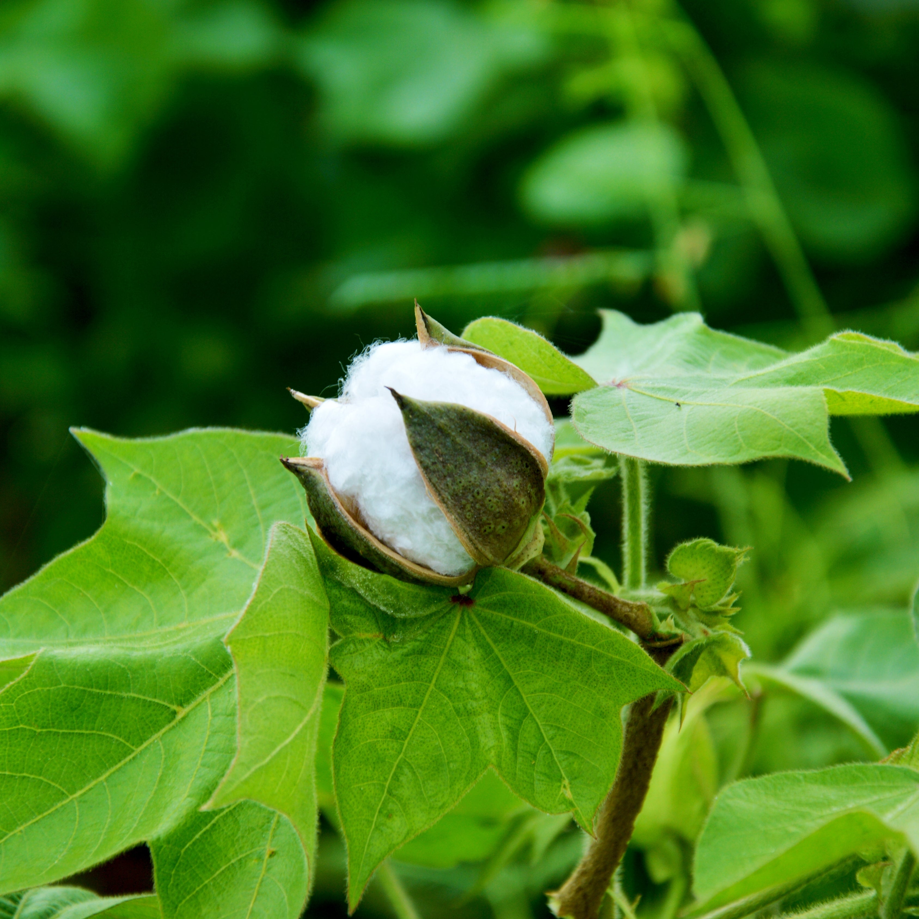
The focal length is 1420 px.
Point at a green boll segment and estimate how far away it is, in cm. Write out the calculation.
Location: (355, 530)
Edge pixels: (281, 462), (458, 585)
Span in the image = sqrt((458 - 281)**2 + (585 - 462)**2) = 216 px
Actual span ~ 3.3 cm
Depth = focal length * actual span / span in the image = 1420 * 3.3 / 216 = 21.7 cm
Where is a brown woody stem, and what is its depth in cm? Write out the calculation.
Location: (595, 597)
Edge pixels: (527, 562), (653, 628)
Span in the image = sqrt((653 - 527)**2 + (628 - 562)**2) = 142 px
Actual span ~ 2.3 cm
Depth = focal length * actual span / span in the image = 1420 * 2.3 / 142 = 23.0 cm
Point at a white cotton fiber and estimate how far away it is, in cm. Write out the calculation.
Location: (388, 451)
Edge pixels: (366, 523), (456, 352)
Span in the image = sqrt((456 - 366)**2 + (523 - 352)**2) = 193 px
Actual span ~ 3.0 cm
Depth = focal length * actual span / span in the image = 1420 * 3.0 / 193 = 22.1 cm
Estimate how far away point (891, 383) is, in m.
0.23
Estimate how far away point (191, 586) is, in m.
0.25
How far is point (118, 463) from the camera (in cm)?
26.0
